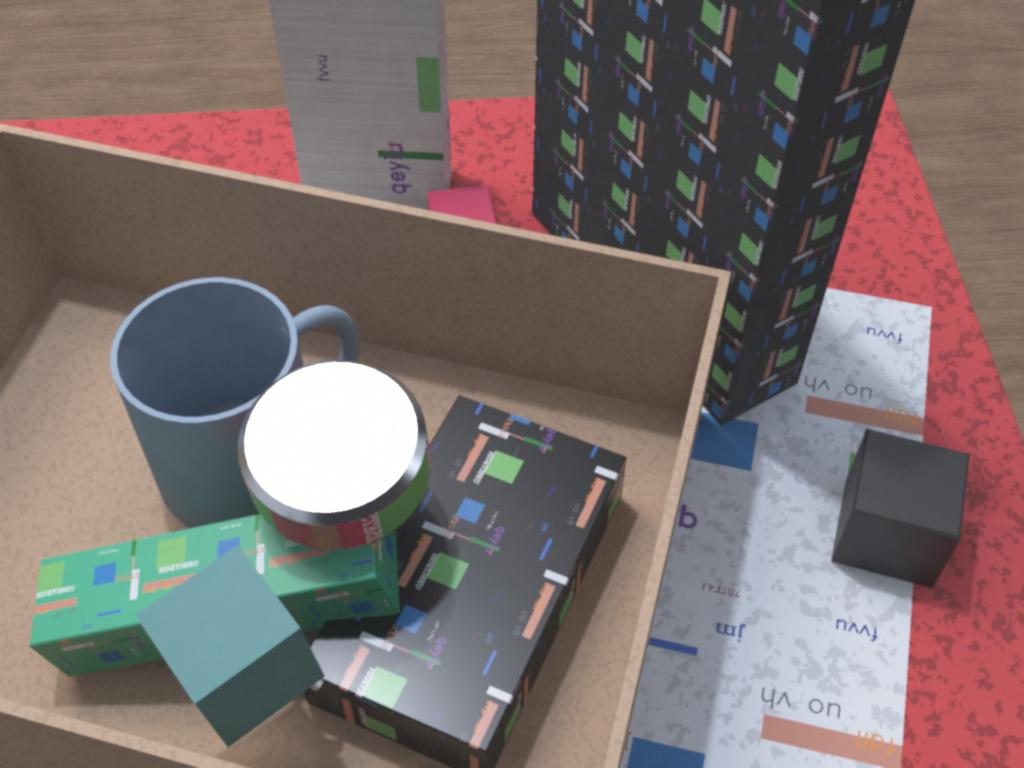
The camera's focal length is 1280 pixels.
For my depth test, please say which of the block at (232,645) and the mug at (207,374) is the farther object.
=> the mug
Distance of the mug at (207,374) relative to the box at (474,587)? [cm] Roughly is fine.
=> 20 centimetres
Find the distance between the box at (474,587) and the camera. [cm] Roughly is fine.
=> 61 centimetres
